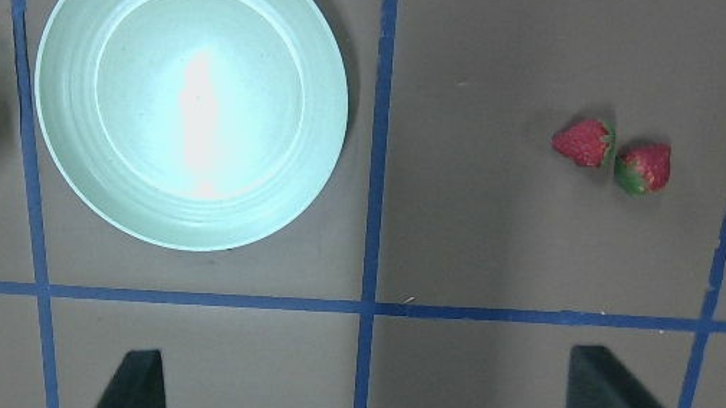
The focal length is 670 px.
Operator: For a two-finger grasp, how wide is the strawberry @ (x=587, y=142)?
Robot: 0.036m
